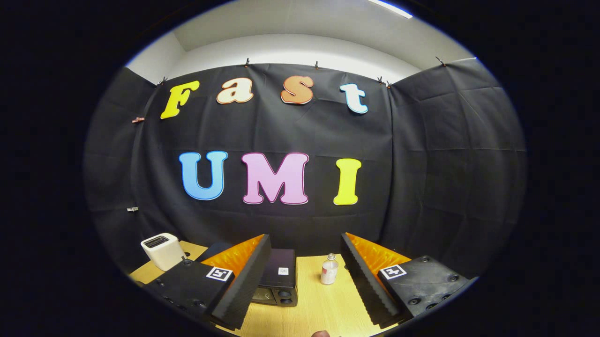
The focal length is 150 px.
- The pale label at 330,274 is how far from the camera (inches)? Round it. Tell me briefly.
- The camera is separated from the pale label at 330,274 by 18 in.
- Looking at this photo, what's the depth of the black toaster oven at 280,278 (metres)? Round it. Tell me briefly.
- The depth of the black toaster oven at 280,278 is 0.32 m.
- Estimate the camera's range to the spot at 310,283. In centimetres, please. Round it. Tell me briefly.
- The spot at 310,283 lies at roughly 47 cm from the camera.
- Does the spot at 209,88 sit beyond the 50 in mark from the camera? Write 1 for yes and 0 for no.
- 0
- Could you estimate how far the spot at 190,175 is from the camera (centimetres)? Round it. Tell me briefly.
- Along the camera's viewing axis, the spot at 190,175 is 74 cm out.
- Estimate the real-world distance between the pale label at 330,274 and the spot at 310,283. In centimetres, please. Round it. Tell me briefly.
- From the pale label at 330,274 to the spot at 310,283 it is 11 cm.
